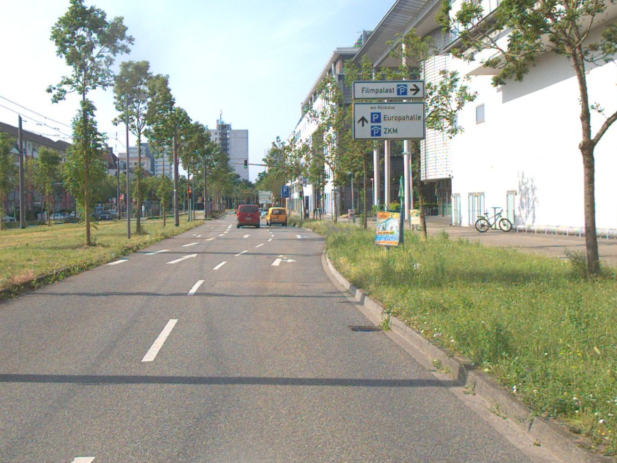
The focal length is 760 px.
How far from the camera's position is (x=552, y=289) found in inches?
465

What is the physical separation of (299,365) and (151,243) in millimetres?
25273

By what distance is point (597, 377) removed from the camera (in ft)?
17.7

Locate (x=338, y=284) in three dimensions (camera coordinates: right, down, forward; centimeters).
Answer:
(63, 105, 1593)

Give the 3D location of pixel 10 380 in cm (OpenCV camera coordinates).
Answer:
(-266, 127, 666)

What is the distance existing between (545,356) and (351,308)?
19.2 feet

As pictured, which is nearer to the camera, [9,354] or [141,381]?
[141,381]

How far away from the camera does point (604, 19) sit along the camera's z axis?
1258cm

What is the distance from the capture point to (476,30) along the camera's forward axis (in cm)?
1621

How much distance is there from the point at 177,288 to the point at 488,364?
8.89 m

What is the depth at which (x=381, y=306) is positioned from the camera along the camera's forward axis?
11488 millimetres

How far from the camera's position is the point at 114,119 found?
126 ft

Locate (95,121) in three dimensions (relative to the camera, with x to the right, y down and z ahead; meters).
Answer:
(-7.50, -3.70, 26.32)

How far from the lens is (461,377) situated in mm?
7058

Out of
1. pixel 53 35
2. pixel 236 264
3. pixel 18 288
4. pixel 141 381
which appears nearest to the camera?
pixel 141 381

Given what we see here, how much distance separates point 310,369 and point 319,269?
12.2 metres

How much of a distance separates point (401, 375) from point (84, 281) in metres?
10.0

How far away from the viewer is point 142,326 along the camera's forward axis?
990cm

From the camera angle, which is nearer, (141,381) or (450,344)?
(141,381)

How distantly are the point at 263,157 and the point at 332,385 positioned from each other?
239 ft

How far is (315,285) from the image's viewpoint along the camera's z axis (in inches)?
623

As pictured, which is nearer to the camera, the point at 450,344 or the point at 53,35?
the point at 450,344

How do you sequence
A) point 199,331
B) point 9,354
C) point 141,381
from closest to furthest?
point 141,381, point 9,354, point 199,331
